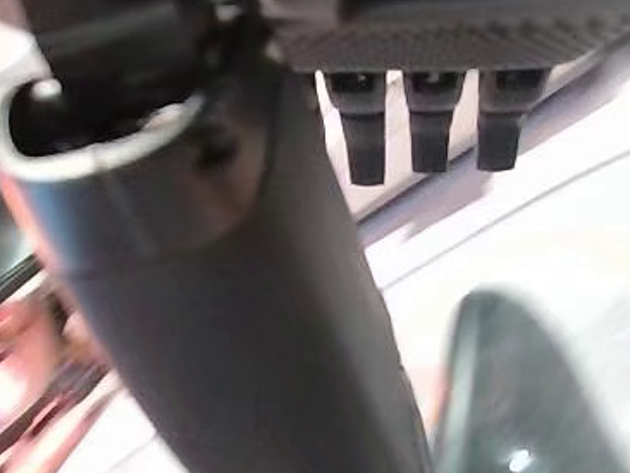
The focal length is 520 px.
What's the camera's distance to the spot at pixel (264, 308), in centimetres? Return JSON.
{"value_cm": 6.3}
What's the camera's distance to the spot at pixel (97, 198), in centimetres? Return JSON.
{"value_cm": 5.4}
What's the camera's distance to the spot at pixel (444, 19), in centimetres? Return JSON.
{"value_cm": 5.8}
